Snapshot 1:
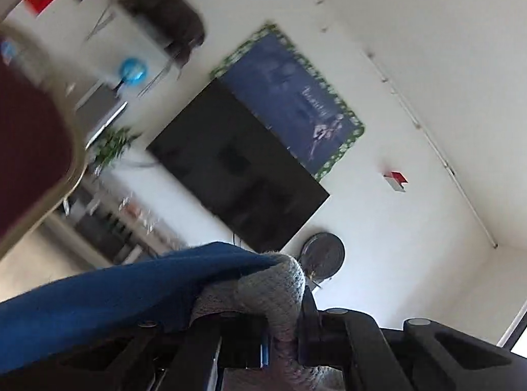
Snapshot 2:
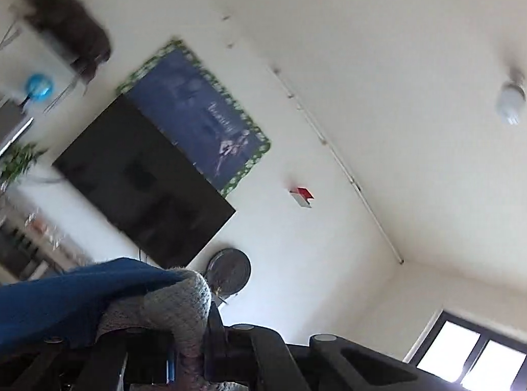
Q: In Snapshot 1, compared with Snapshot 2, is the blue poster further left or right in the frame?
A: right
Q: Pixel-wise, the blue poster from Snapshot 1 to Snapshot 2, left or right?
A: left
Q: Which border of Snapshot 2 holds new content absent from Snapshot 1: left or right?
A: right
